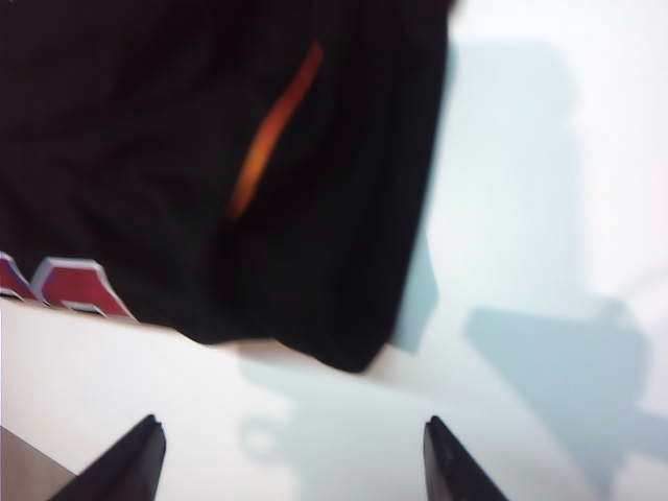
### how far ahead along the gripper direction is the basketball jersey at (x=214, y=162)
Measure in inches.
It's 5.0 in.

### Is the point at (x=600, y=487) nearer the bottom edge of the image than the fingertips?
Yes.

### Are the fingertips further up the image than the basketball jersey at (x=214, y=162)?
No.

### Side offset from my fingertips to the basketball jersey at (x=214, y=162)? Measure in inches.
Looks like 1.8 in to the left.

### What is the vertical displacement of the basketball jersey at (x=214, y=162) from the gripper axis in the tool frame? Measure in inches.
You need 0.3 in up.

